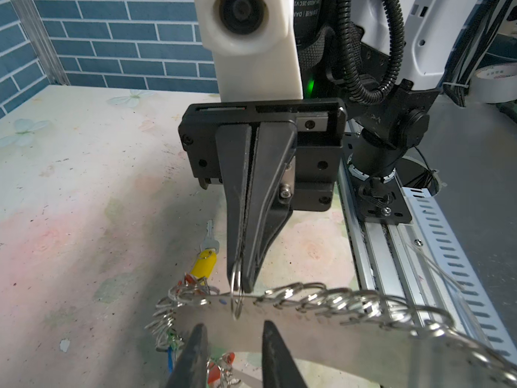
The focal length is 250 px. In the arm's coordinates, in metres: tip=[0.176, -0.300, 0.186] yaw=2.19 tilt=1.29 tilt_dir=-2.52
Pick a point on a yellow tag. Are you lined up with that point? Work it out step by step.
Yellow tag: at (205, 263)
Going straight down, the gripper lands: below the image
Error right in the image ~ -0.032 m
Error up in the image ~ 0.132 m
Image right, in the arm's axes = (cos(yaw), sin(yaw)) = (cos(2.19), sin(2.19)) = (-0.580, 0.814)
Image up, in the arm's axes = (-sin(yaw), cos(yaw)) = (-0.814, -0.580)
Move = error right * image right + error up * image up = -0.032 * (-0.580, 0.814) + 0.132 * (-0.814, -0.580) = (-0.089, -0.103) m
Goal = tip + move = (0.176, -0.300) + (-0.089, -0.103) = (0.087, -0.403) m
Distance to move = sqrt((-0.089)**2 + (-0.103)**2) = 0.136 m
Lined up (within 0.02 m)? 0.136 >= 0.02, so no
